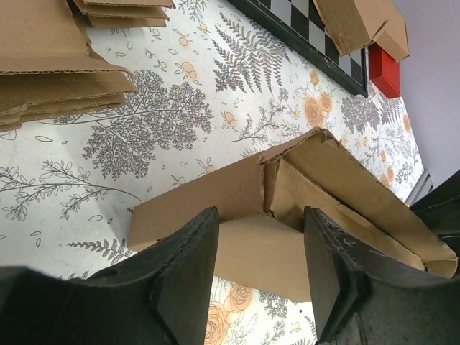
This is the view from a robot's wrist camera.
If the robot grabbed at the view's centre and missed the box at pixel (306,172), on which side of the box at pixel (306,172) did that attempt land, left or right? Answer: Left.
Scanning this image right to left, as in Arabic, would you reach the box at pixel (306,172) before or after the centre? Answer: Before.
